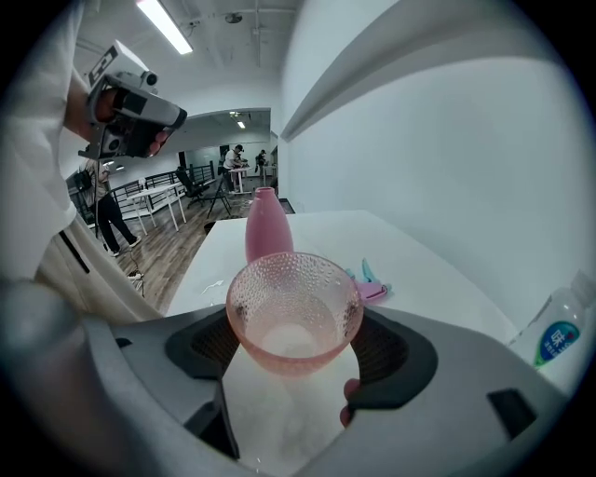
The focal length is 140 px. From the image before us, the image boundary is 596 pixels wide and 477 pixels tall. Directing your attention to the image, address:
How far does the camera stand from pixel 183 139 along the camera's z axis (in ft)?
12.45

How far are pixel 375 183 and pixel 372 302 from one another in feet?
1.86

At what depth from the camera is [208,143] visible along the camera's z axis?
4.20 metres

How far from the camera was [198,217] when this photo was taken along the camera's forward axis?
2611 millimetres

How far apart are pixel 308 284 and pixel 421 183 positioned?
0.52 m

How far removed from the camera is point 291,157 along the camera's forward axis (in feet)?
8.26

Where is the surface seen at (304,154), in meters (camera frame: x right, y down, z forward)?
(0.123, -1.069, 1.653)

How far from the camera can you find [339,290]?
0.09 m

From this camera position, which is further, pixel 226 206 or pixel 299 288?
pixel 226 206

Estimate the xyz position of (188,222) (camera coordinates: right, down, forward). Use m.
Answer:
(-2.121, -0.310, 2.418)

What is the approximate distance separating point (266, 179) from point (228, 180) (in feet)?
5.18

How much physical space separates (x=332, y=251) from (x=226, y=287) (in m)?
0.24

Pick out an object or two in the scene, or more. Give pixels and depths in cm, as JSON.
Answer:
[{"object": "pink cup", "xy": [292, 307], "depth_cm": 10.3}]

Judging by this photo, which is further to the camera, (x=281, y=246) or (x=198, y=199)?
(x=198, y=199)

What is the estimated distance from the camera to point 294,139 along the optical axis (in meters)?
2.15

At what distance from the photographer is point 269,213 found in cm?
19.7

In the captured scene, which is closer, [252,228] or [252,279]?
[252,279]

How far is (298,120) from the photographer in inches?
60.13
